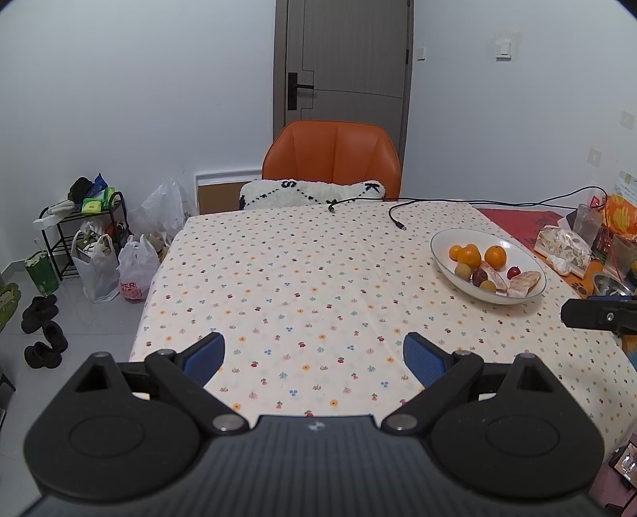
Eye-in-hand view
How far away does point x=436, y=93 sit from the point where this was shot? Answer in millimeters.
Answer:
1378 millimeters
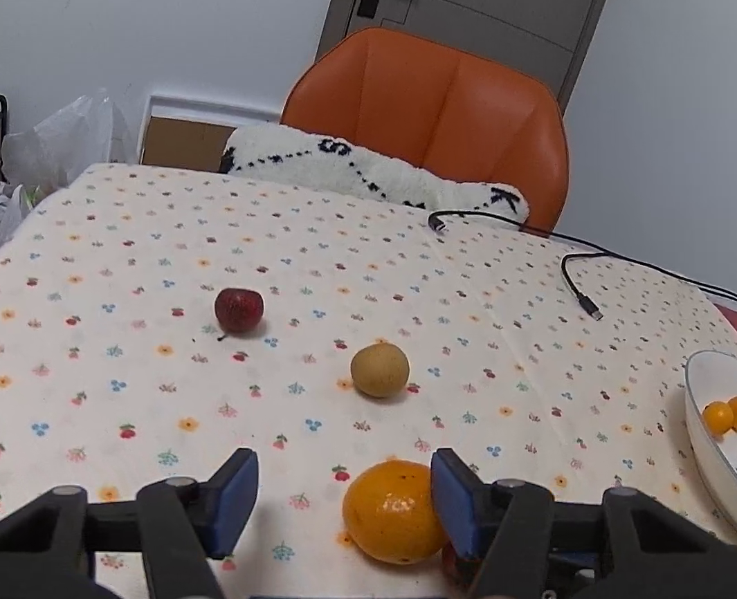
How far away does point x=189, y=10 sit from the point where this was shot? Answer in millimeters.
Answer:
1306 millimeters
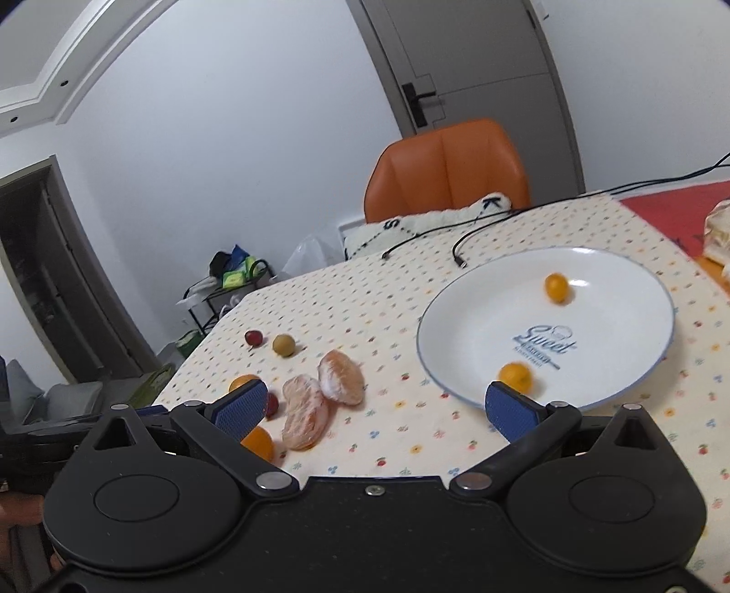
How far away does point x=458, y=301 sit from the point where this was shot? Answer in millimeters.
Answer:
304 millimeters
